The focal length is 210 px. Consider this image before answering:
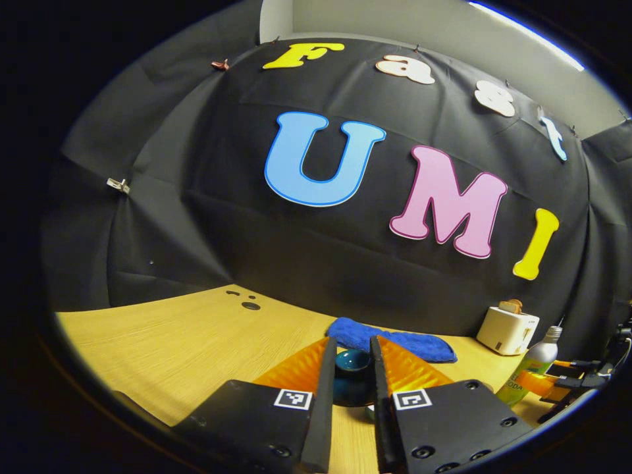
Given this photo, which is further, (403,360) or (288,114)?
(288,114)

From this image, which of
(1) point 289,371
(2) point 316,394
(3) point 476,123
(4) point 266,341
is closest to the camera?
(2) point 316,394

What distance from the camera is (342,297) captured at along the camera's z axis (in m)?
0.587

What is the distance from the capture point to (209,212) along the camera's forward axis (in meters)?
0.630

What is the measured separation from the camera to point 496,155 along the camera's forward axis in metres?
0.477

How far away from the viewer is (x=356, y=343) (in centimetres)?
38.1

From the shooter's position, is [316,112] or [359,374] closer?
[359,374]

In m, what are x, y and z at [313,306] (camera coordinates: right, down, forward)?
(-0.012, 0.240, 0.614)

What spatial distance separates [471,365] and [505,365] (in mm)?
126

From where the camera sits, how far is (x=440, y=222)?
0.504m

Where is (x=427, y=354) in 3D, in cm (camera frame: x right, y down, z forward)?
(22.9, 29.1, 34.0)

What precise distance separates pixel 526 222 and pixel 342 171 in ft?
2.129

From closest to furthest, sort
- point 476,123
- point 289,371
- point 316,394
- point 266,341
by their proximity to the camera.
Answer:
point 316,394, point 289,371, point 266,341, point 476,123

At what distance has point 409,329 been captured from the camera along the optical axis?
54.9 cm

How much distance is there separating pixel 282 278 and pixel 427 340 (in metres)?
0.463

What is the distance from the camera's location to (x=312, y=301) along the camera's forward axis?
24.13 inches

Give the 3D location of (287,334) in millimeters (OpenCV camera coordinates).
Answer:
(-71, 237, 413)

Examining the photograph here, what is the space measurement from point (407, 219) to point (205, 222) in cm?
62.9

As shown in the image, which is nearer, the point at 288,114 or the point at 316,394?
the point at 316,394

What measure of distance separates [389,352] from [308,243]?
0.494 m

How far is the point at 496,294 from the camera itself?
18.54 inches

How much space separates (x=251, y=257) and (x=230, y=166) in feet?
1.119

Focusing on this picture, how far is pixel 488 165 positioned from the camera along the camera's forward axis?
481 mm
